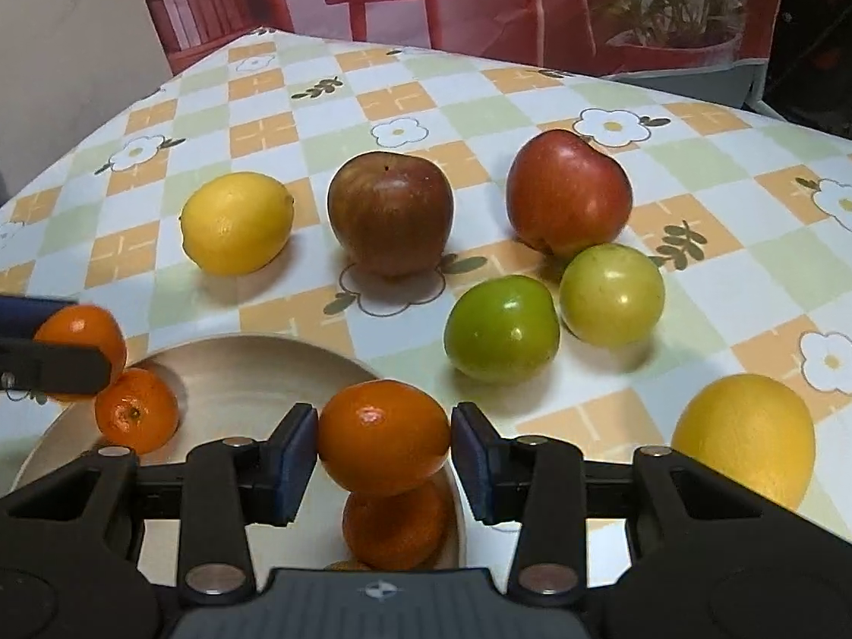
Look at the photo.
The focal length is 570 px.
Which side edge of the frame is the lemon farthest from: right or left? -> right
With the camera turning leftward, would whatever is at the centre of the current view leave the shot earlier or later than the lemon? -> earlier
